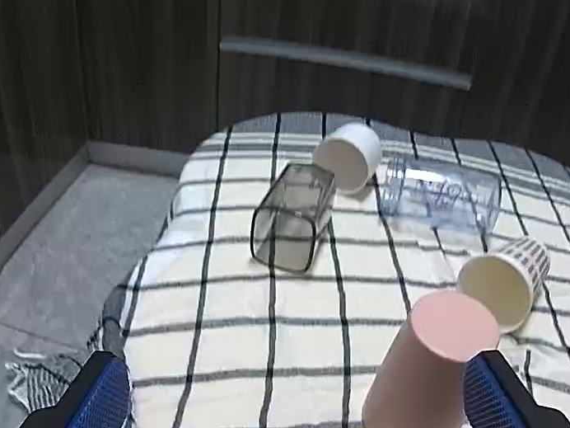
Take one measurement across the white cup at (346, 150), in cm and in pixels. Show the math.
Physical size ≈ 6.7 cm
Edge pixels: (332, 132), (371, 179)
Size in pixels = √((371 − 332)² + (179 − 132)²) = 61 px
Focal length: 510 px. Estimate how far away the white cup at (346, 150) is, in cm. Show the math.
Distance = focal length × physical size ÷ size in pixels = 510 × 6.7 ÷ 61 = 56.0 cm
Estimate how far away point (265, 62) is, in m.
1.15
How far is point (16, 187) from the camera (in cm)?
104.9
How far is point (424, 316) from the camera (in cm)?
29.1
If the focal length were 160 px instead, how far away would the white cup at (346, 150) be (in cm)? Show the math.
Distance = focal length × physical size ÷ size in pixels = 160 × 6.7 ÷ 61 = 17.6 cm
